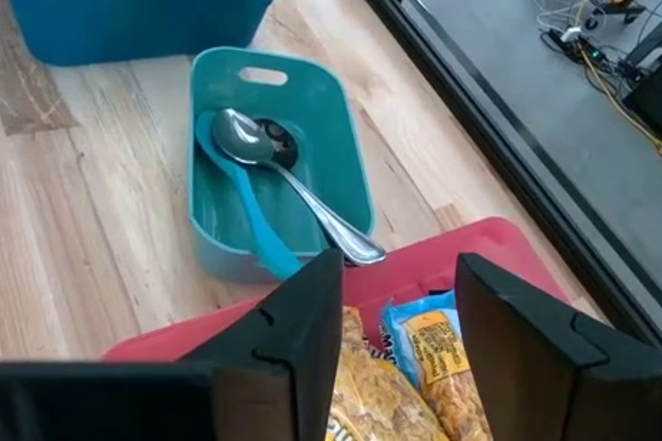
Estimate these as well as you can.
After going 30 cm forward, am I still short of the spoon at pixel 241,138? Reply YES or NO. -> NO
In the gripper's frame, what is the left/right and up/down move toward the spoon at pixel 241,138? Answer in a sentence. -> The in-plane displacement from the gripper axis to the spoon at pixel 241,138 amounts to 3.6 in to the left and 0.9 in down.
